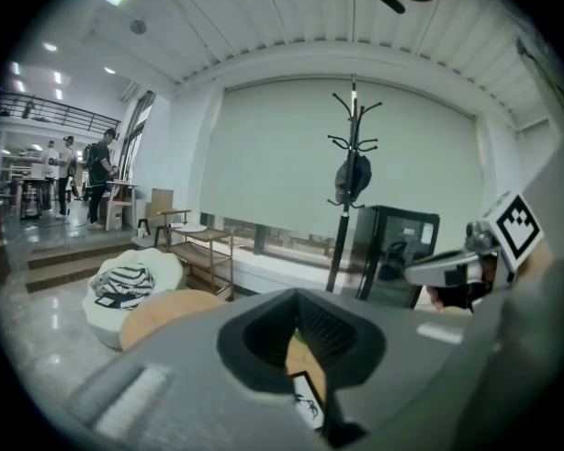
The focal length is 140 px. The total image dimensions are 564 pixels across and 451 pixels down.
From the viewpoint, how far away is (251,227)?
1583 mm

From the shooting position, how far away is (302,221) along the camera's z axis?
1252mm

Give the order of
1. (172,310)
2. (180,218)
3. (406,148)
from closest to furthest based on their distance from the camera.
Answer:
(172,310), (406,148), (180,218)

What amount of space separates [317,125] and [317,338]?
1.476 metres

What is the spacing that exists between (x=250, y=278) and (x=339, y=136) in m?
1.557

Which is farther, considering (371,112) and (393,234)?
(371,112)

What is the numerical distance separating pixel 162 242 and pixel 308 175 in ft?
5.178

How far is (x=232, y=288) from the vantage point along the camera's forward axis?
3.833ft

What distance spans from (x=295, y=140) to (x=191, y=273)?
175.0 centimetres

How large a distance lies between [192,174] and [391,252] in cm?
192.7

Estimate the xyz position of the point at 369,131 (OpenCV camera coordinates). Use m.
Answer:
(0.799, -0.856, 0.970)

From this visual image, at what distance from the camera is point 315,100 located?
1060 millimetres

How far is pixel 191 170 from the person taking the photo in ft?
4.504

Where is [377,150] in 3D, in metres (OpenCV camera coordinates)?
(0.846, -0.669, 0.978)

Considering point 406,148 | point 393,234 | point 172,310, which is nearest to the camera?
point 172,310

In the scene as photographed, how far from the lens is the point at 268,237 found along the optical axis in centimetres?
152.2

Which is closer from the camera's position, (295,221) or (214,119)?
(295,221)

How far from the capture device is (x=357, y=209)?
1.091 meters

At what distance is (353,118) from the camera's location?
23.86 inches

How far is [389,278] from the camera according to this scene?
0.578 metres

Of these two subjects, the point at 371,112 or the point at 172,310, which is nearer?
the point at 172,310

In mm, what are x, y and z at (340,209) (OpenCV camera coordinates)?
(511, -135, 1146)

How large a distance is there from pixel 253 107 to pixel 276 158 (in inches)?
28.88
